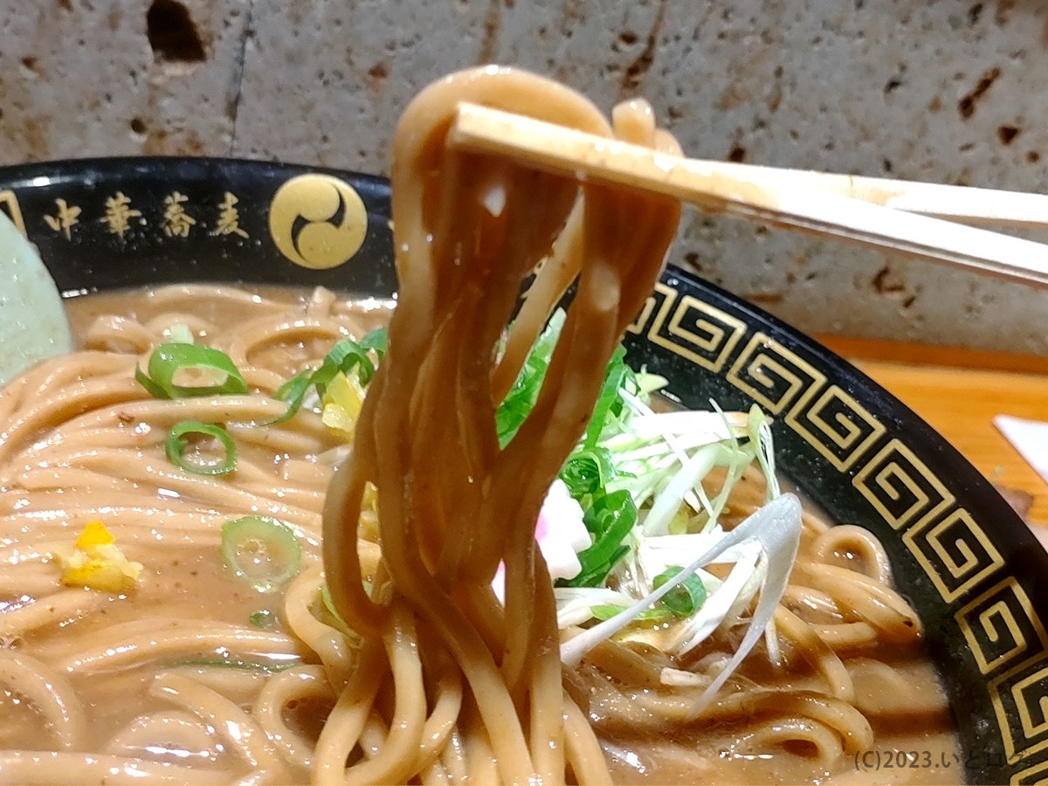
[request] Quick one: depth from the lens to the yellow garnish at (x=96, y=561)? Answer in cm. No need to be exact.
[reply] 29 cm.
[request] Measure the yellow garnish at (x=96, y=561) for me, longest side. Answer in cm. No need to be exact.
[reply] 2 cm.
